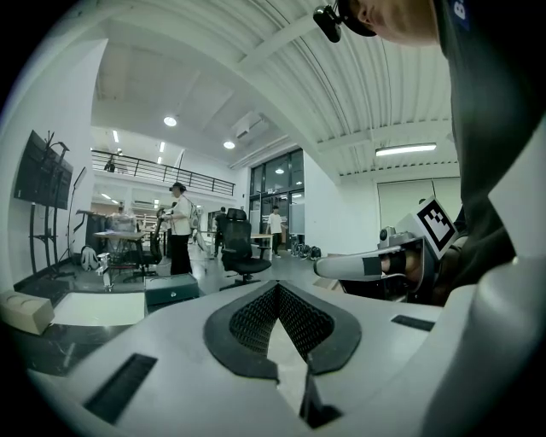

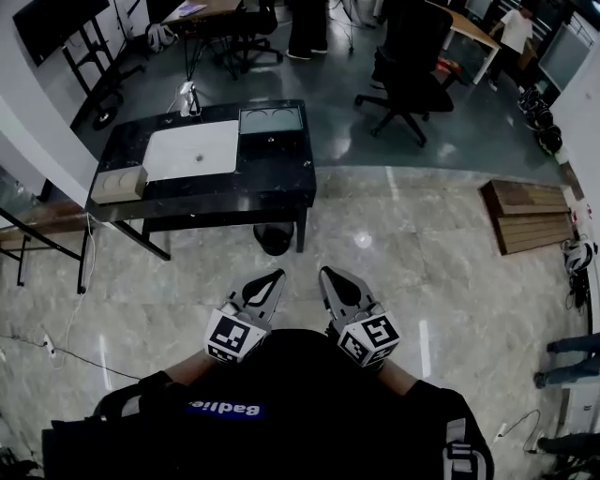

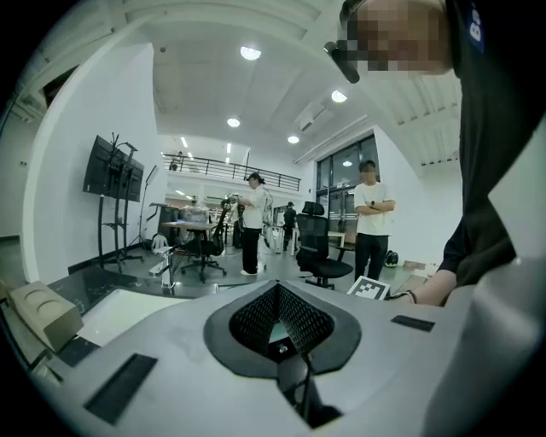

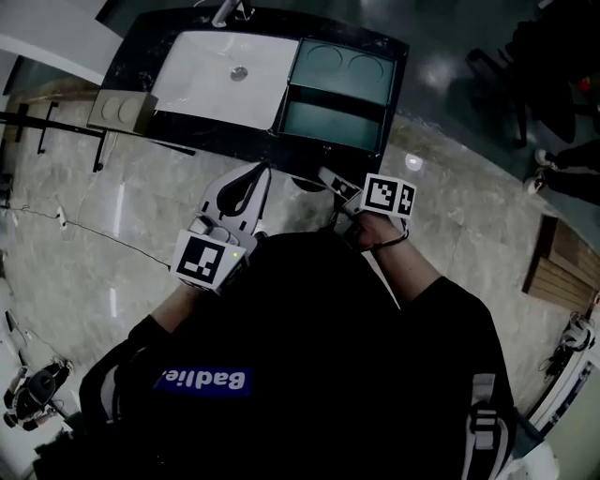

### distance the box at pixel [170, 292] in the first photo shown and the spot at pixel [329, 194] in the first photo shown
around 4.29 meters

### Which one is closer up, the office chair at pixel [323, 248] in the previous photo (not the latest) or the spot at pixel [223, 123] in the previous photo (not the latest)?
the office chair at pixel [323, 248] in the previous photo (not the latest)

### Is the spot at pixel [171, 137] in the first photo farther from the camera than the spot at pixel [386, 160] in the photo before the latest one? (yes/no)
yes

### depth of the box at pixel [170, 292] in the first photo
around 0.41 meters

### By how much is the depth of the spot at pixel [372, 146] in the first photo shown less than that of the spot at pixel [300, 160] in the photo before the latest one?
4.57 meters

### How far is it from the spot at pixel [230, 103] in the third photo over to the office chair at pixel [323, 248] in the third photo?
around 5.91 meters

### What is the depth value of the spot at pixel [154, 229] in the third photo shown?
around 2.13 meters

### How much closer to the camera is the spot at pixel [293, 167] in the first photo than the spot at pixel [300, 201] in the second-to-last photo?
1.33 meters

